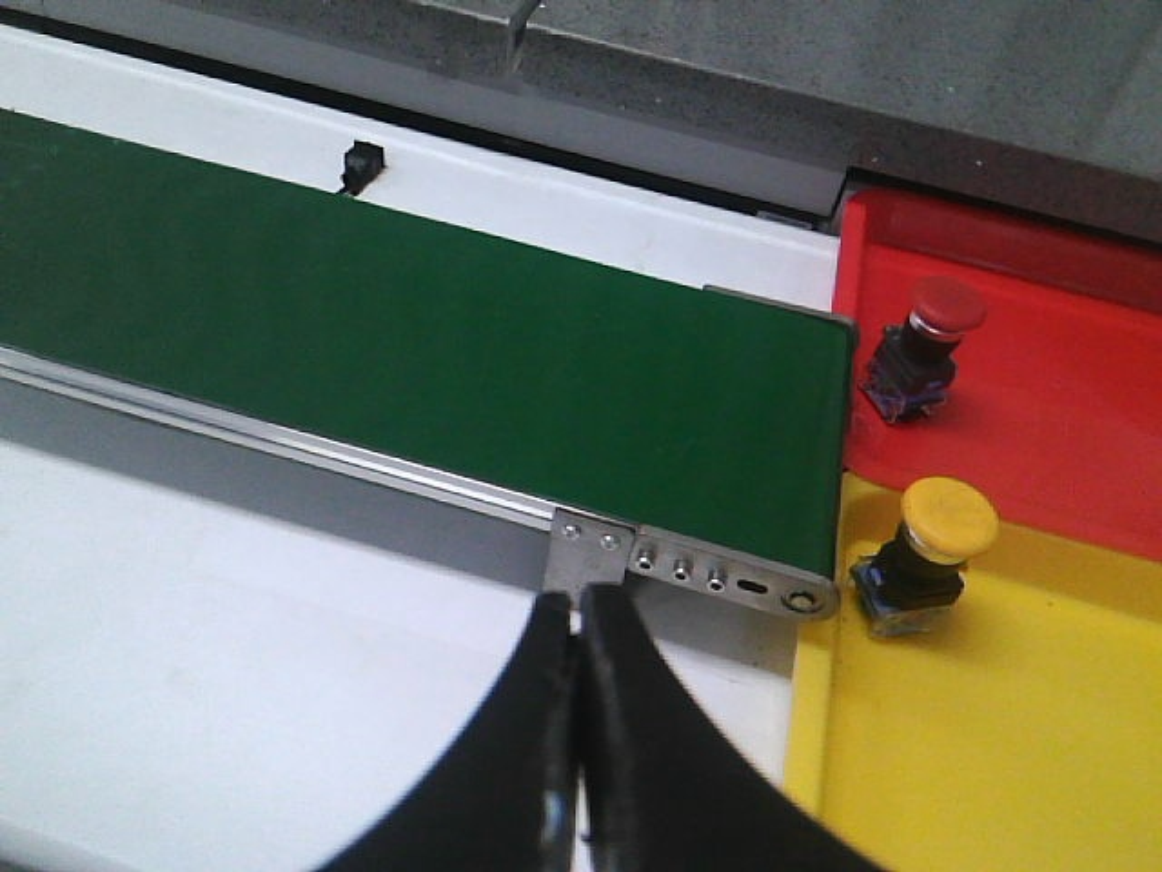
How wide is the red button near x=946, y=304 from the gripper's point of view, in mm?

35mm.

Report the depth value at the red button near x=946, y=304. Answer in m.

0.440m.

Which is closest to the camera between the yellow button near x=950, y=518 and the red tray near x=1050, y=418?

The yellow button.

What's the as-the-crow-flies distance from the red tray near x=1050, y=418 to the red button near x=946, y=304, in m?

0.119m.

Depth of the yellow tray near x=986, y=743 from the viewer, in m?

0.370m.

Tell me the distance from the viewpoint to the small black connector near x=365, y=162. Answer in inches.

23.0in.

